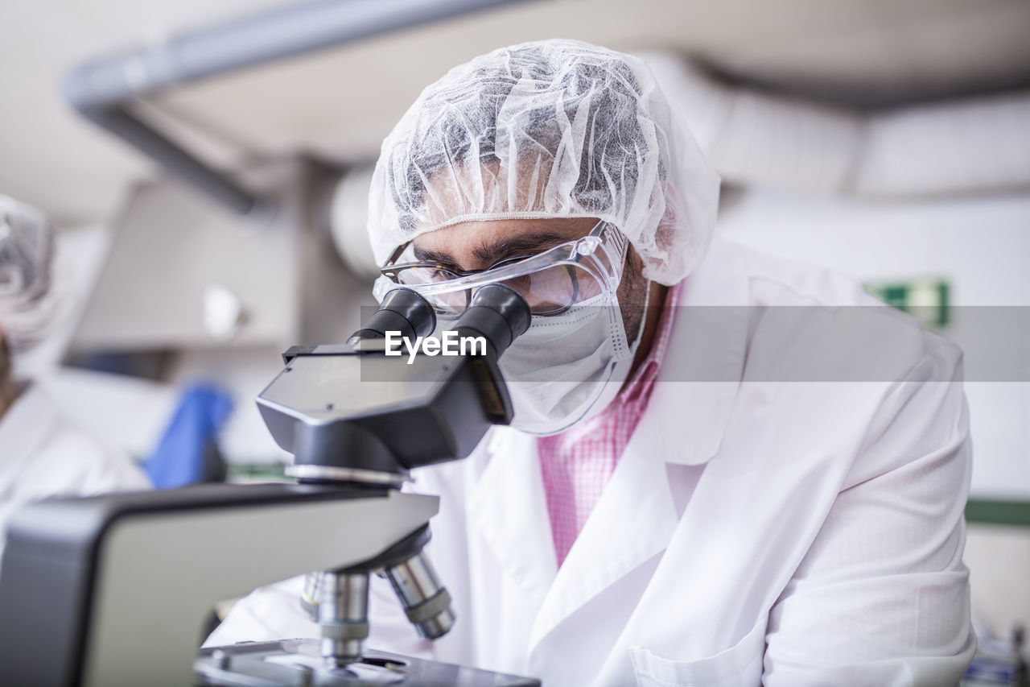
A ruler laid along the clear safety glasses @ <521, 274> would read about 0.141 meters.
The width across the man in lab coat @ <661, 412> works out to 0.436 meters.
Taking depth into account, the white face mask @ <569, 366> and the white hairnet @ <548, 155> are 0.125 meters apart.
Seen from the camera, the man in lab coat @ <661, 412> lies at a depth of 0.644 meters.
